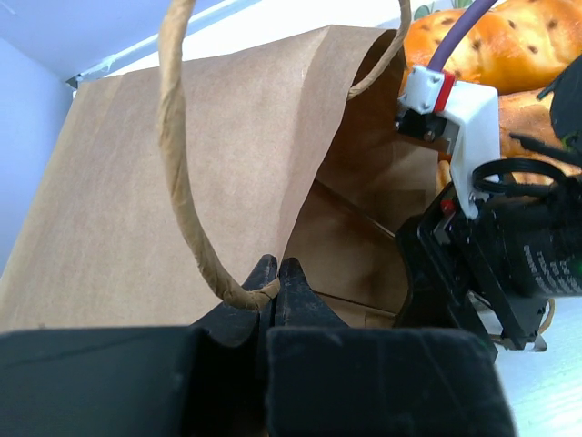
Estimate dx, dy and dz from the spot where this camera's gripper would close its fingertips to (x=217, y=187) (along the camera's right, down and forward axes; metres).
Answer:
(-0.037, -0.037, 0.051)

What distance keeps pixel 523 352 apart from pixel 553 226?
16.2 centimetres

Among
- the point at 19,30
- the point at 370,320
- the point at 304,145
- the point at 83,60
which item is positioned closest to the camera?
the point at 304,145

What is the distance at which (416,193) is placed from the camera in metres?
0.29

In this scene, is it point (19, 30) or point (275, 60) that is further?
point (19, 30)

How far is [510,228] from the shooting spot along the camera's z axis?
190 millimetres

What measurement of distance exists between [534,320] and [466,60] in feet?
0.69

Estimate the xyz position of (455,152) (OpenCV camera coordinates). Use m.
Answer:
(0.087, -0.038, 0.190)

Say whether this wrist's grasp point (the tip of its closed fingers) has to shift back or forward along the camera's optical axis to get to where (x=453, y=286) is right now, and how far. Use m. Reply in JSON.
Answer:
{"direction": "forward", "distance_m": 0.054}

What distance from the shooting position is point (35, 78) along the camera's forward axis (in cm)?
49.2

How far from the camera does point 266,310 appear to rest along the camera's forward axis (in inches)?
3.52

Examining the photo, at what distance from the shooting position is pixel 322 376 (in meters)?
0.03

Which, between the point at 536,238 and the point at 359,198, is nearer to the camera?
the point at 536,238

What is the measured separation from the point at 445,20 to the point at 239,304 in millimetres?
312

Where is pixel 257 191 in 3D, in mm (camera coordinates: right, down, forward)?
(-18, -16, 181)

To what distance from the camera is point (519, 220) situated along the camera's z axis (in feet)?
0.61

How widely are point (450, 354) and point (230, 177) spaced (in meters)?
0.18

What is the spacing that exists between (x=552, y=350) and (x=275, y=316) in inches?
11.63

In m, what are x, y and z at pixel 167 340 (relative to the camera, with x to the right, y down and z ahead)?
(-0.012, 0.011, 0.033)

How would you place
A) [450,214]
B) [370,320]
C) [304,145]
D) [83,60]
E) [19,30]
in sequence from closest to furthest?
[304,145] < [450,214] < [370,320] < [19,30] < [83,60]

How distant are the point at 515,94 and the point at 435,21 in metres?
0.09

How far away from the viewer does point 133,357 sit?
0.104ft

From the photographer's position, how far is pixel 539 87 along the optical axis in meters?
0.29

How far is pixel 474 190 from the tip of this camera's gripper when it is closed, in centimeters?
12.1

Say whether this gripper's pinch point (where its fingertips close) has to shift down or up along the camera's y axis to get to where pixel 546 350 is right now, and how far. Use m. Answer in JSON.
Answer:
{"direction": "down", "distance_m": 0.085}

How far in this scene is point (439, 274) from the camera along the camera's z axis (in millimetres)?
202

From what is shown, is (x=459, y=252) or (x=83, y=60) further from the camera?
(x=83, y=60)
